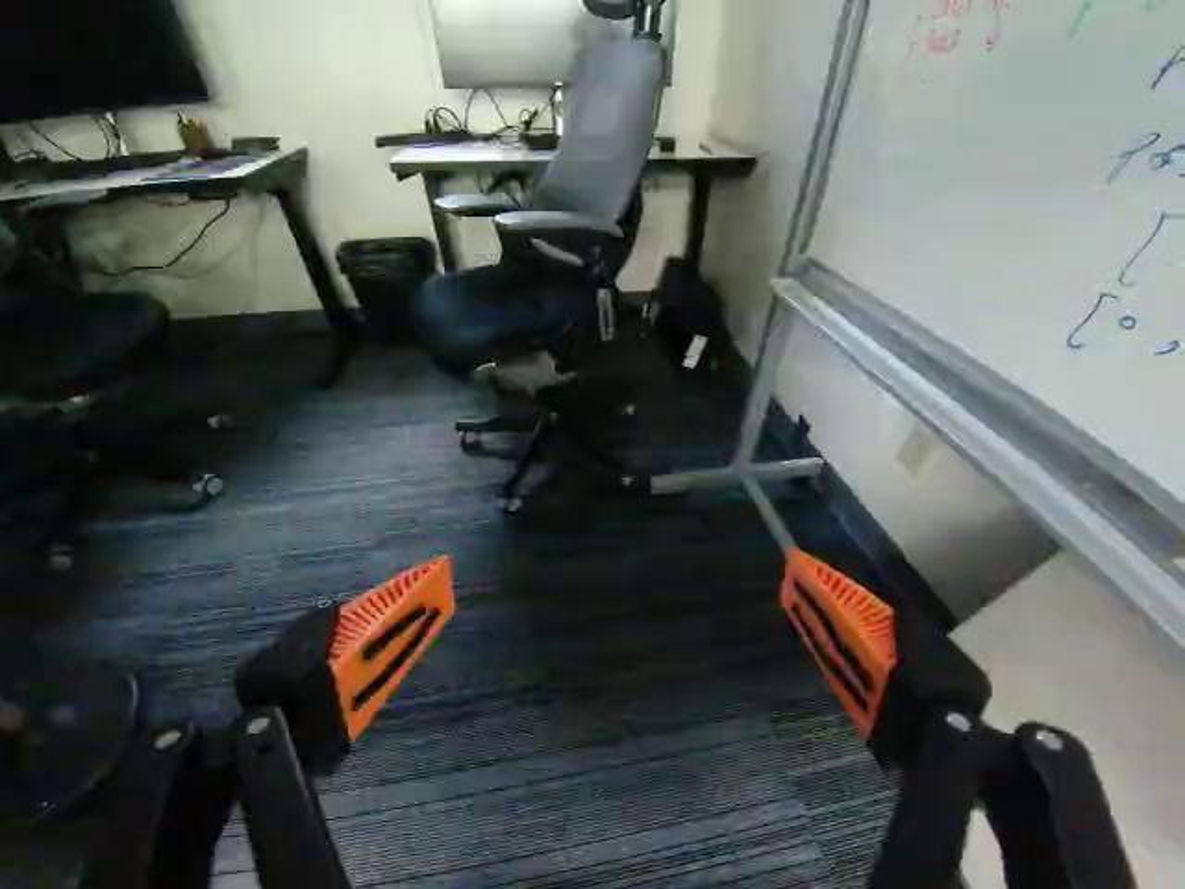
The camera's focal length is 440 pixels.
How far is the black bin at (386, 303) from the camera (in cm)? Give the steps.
Actual size ≈ 44.4 cm
Edge pixels: (386, 237), (386, 343)
Size in the image = 343 − 237 = 106 px
Depth = focal length × actual size ÷ size in the image = 440 × 44.4 ÷ 106 = 184.3 cm
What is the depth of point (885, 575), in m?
1.115
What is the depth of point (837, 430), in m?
1.263
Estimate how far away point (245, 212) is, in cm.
178.9
